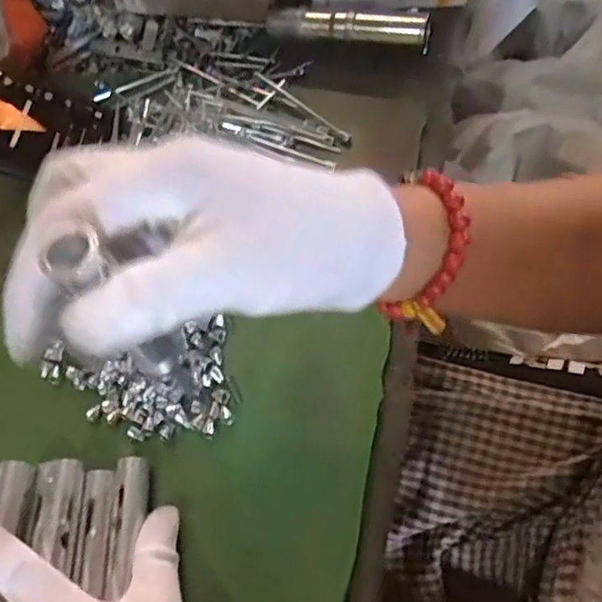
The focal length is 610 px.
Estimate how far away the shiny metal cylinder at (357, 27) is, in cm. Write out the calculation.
Endpoints: (267, 18), (430, 32)
True span ≈ 12.4 cm
Apparent span = sqrt((430 - 267)^2 + (32 - 18)^2) = 164 px
Depth = focal length * true span / apparent span = 610 * 12.4 / 164 = 46.1 cm
